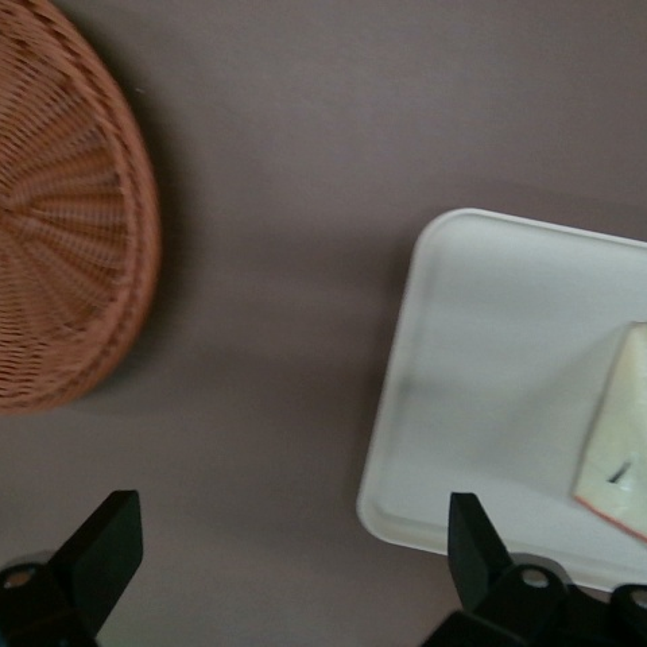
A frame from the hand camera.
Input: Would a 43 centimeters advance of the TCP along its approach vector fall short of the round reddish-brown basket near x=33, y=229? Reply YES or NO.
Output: NO
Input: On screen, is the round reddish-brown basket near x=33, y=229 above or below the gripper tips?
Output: above
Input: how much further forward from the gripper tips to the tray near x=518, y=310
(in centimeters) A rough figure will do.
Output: 20
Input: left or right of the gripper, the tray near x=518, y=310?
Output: right
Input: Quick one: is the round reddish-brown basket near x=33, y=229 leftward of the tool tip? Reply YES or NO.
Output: YES
